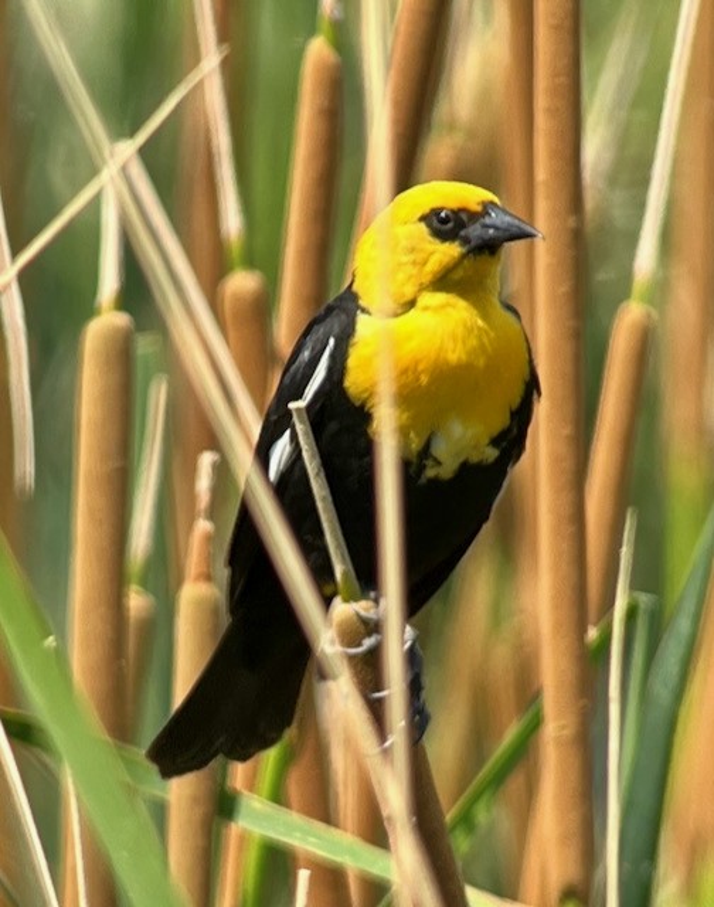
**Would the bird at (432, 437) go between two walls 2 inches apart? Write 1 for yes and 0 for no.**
0

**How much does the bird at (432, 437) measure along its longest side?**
9.3 inches

